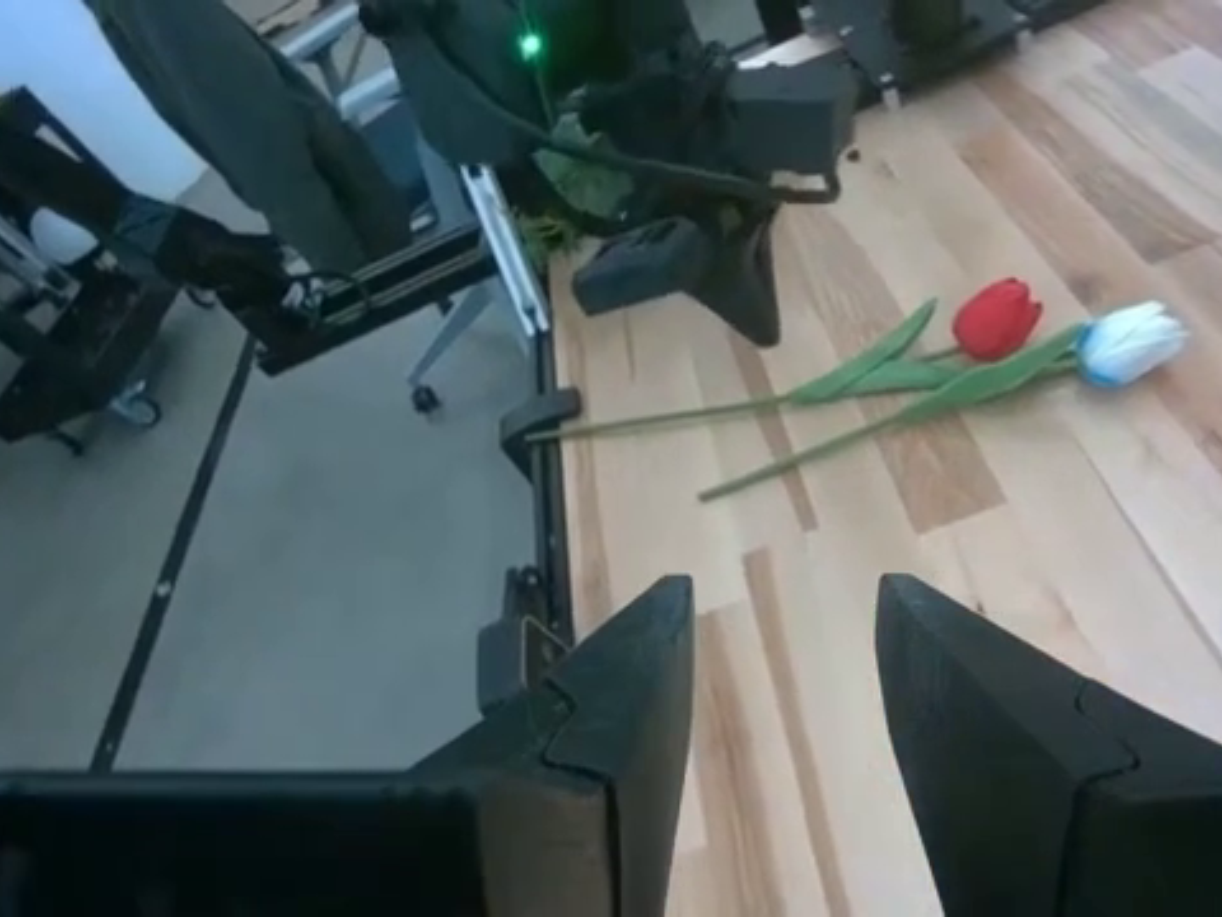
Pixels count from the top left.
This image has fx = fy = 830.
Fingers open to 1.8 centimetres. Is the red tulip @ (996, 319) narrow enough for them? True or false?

false

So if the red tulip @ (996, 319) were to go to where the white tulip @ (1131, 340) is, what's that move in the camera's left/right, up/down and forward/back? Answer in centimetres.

right 5.0 centimetres, down 1.7 centimetres and back 4.3 centimetres

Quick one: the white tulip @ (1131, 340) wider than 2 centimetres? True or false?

true

